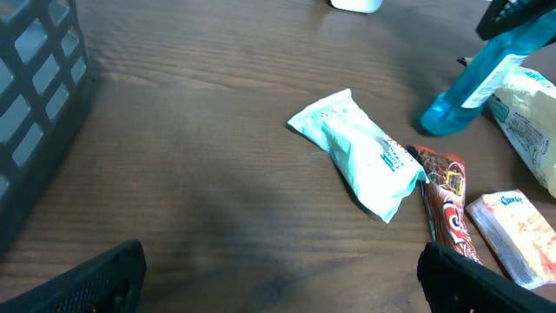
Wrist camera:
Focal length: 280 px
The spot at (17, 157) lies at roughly 16 centimetres from the camera.
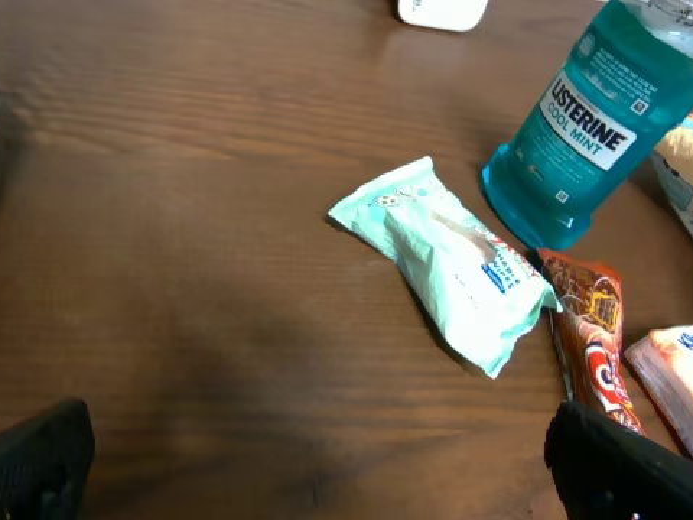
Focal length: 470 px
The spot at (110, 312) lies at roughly 21 centimetres from the camera.
